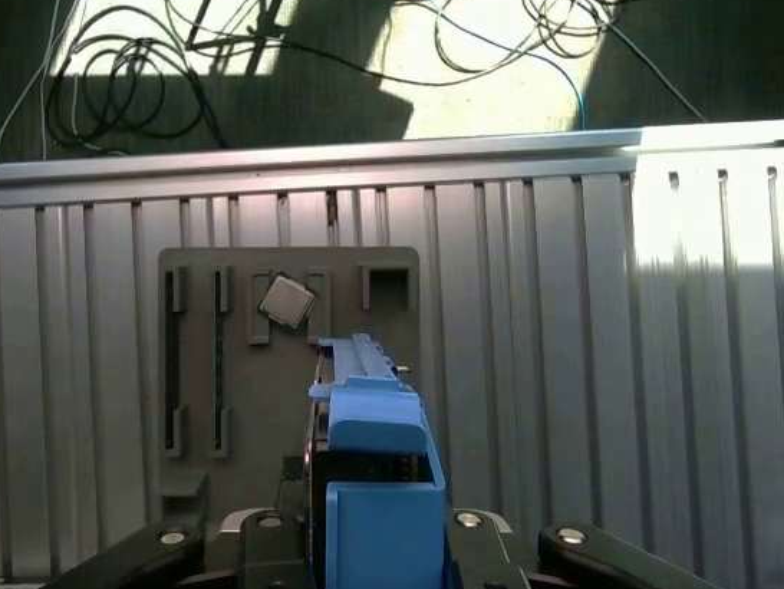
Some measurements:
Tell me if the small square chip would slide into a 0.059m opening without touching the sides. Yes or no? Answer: Yes.
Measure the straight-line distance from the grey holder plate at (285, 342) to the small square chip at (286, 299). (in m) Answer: Around 0.035m, point to point.
